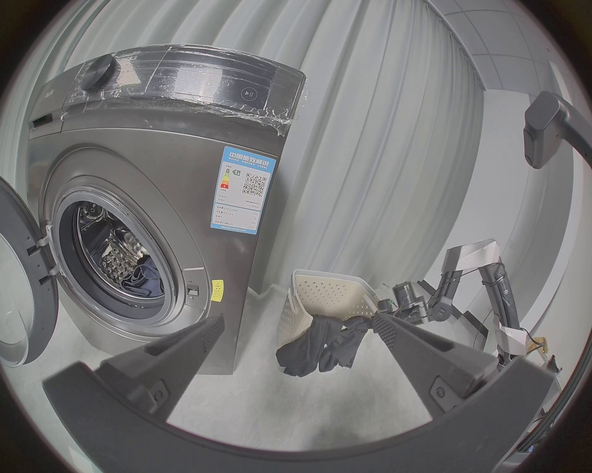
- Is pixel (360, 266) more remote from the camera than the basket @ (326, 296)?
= yes
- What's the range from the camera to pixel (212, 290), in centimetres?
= 25.8
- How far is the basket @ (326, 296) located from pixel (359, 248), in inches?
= 18.3
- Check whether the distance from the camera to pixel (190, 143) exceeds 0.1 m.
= yes
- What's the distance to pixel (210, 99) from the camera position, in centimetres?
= 13.1
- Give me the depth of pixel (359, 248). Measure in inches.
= 40.8
